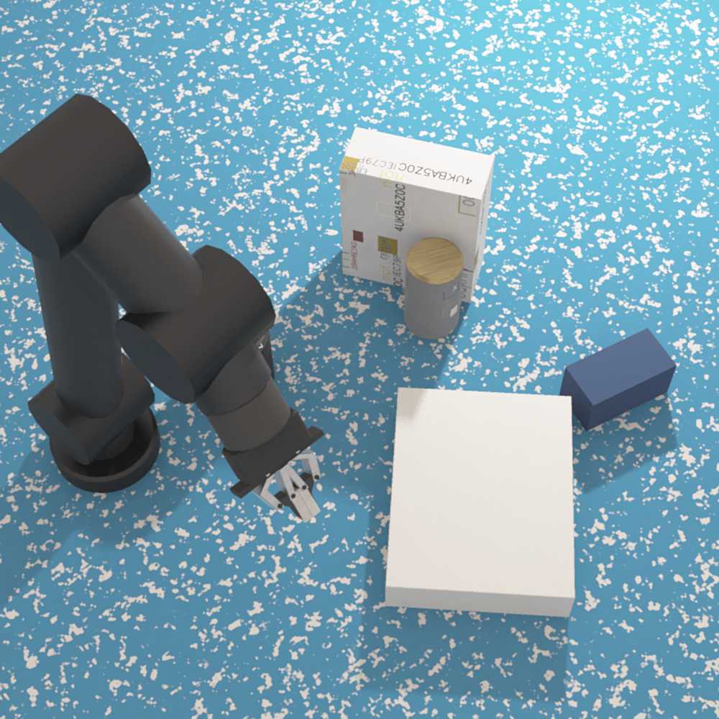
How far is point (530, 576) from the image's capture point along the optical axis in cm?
138.9

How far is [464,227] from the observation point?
1.519m

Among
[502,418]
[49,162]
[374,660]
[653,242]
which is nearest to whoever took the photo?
[49,162]

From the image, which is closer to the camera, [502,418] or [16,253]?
[502,418]

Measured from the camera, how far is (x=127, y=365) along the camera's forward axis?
1.426m

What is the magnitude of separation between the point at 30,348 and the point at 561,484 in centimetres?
65.2

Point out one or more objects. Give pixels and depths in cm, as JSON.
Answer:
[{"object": "box", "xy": [482, 503], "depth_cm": 143.4}]

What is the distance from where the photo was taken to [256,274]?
65.56 inches

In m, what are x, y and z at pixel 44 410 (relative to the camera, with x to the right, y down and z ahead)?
(-0.330, 0.054, 1.404)

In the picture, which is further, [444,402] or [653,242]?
[653,242]

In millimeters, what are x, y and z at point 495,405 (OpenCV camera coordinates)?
(152, 51, 1499)

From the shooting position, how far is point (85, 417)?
1398mm

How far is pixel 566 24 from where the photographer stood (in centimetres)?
189.4

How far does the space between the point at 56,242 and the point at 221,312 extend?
149 millimetres

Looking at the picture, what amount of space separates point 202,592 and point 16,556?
21.0cm

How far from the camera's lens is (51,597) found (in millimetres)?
1439

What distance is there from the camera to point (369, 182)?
1502 millimetres

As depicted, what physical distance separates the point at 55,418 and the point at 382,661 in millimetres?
425
